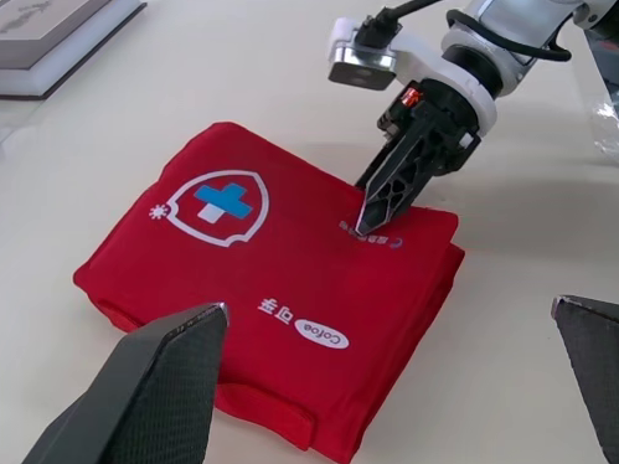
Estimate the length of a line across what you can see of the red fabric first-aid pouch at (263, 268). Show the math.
True span ≈ 18.2 cm
Opposite edges: (140, 197), (411, 355)
Span in the image = √((411 − 140)² + (355 − 197)²) = 314 px
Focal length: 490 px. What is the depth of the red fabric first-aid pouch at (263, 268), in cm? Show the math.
Depth = focal length × true span ÷ span in the image = 490 × 18.2 ÷ 314 = 28.4 cm
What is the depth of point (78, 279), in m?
0.265
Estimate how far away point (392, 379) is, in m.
0.261
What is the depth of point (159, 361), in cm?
7.0
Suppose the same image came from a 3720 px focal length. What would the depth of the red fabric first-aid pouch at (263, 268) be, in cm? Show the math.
Depth = focal length × true span ÷ span in the image = 3720 × 18.2 ÷ 314 = 215.6 cm
